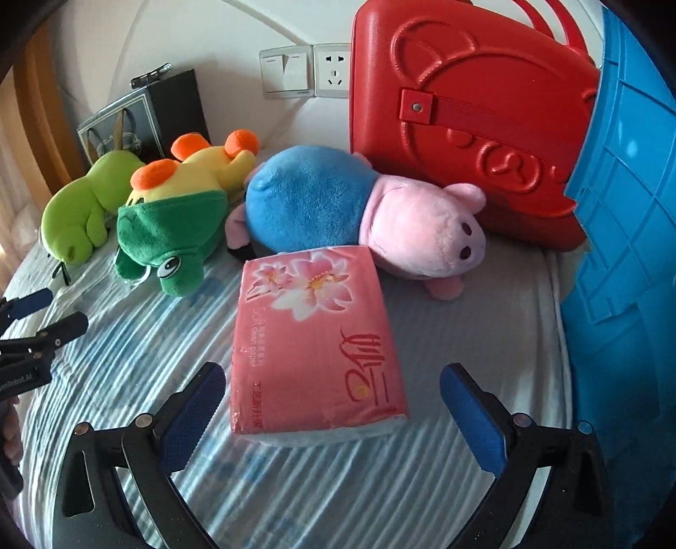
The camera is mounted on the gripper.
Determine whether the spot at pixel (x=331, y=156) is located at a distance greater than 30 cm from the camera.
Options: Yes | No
No
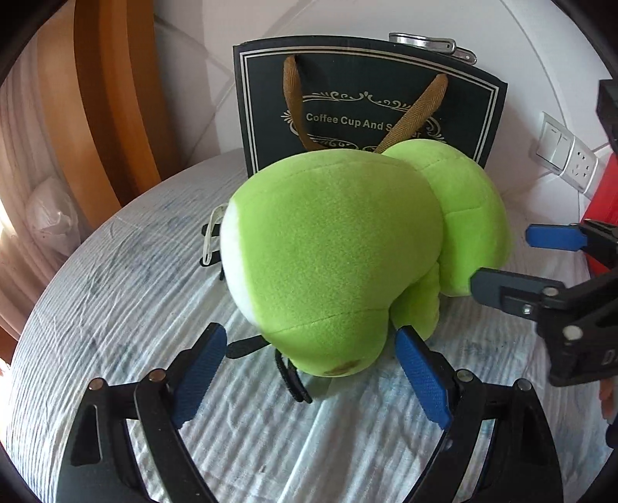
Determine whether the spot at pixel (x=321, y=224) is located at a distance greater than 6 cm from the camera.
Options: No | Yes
Yes
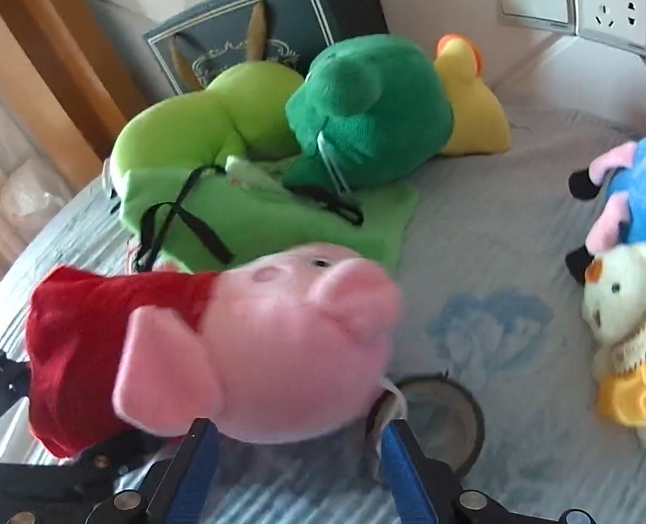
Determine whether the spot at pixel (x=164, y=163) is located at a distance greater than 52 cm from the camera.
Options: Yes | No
No
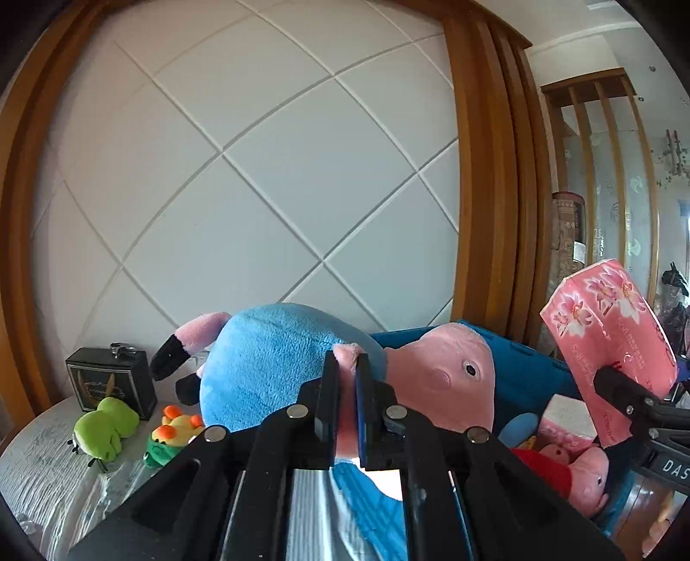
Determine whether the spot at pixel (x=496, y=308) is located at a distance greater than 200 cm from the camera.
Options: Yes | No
No
